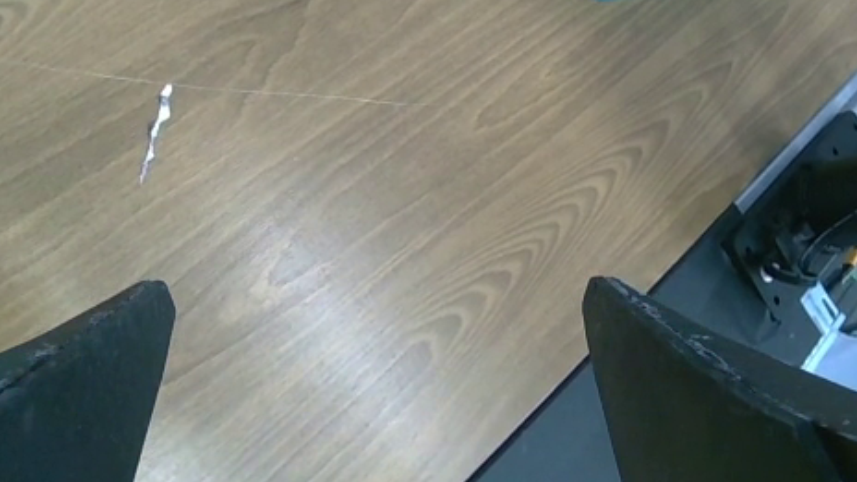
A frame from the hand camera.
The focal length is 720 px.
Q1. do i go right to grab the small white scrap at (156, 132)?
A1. no

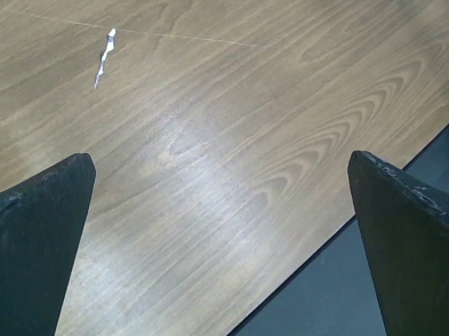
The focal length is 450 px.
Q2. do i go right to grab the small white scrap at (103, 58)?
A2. no

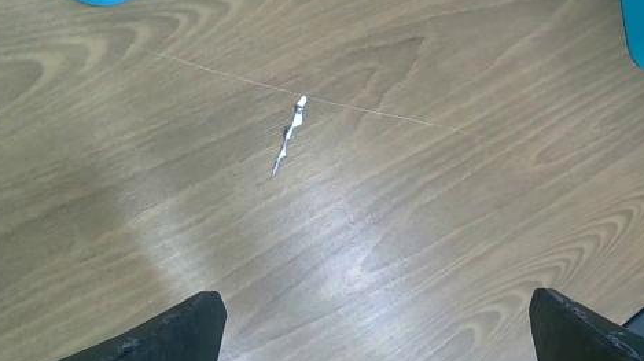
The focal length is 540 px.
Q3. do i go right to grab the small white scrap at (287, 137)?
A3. no

